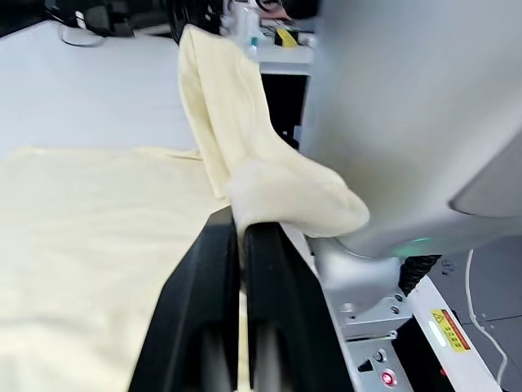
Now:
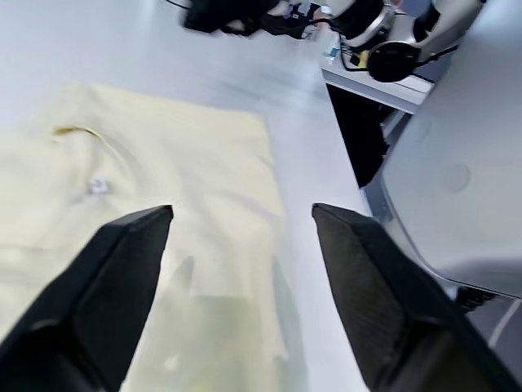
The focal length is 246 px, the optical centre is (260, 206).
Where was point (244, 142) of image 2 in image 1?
[158, 169]
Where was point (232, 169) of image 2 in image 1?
[145, 203]
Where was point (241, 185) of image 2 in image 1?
[155, 218]
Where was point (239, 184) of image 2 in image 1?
[152, 218]
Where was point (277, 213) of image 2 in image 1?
hidden
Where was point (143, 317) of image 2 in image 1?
on the gripper
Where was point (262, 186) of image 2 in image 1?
[180, 212]
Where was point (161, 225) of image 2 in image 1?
on the gripper
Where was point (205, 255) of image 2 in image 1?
[110, 314]
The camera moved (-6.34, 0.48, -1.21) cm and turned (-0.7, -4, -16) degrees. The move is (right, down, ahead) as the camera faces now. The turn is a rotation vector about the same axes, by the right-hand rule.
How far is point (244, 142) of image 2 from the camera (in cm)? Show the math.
Same point in image 1: (158, 169)
Lens distortion: small
With the camera's turn undone = (158, 169) rotated by (0.7, 4, 16) degrees = (191, 143)
Shift in x = 191 − 244 = -53 px
Pixels from centre = 191 − 260 = -69 px
Depth = (focal length × move right − pixels from centre × move ahead) ÷ shift = (246 × (-6.34) − (-69) × (-1.21)) ÷ (-53) = (-1559.64 − 83.49) ÷ (-53) = -1643.13 ÷ (-53) = 31.0 cm
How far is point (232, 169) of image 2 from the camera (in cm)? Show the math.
Same point in image 1: (145, 203)
Lens distortion: small
With the camera's turn undone = (145, 203) rotated by (0.7, 4, 16) degrees = (170, 172)
Shift in x = 170 − 232 = -62 px
Pixels from centre = 170 − 260 = -90 px
Depth = (focal length × move right − pixels from centre × move ahead) ÷ shift = (246 × (-6.34) − (-90) × (-1.21)) ÷ (-62) = (-1559.64 − 108.9) ÷ (-62) = -1668.54 ÷ (-62) = 26.9 cm
